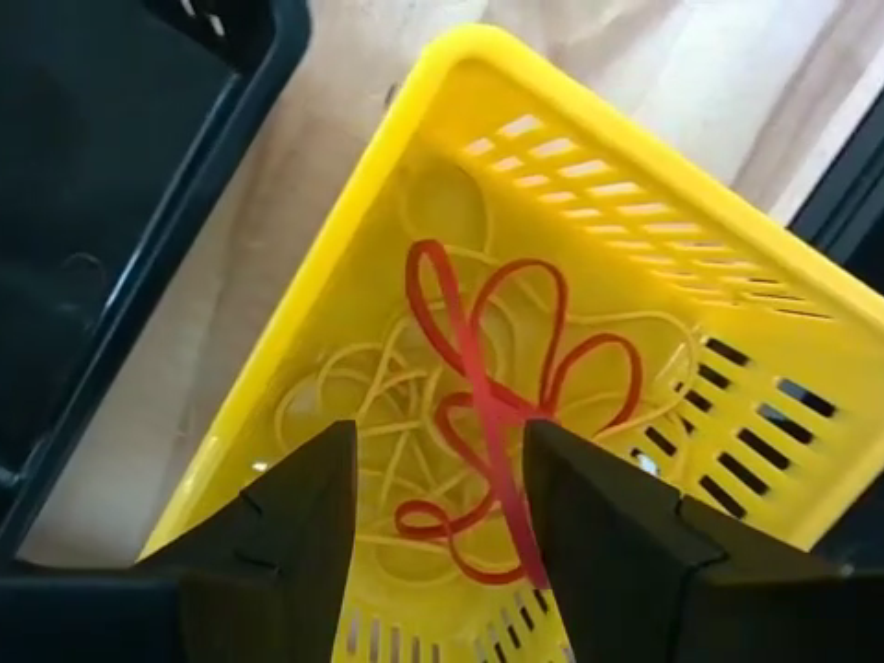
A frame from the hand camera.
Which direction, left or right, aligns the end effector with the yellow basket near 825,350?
right
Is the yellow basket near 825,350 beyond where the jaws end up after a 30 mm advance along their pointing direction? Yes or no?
no
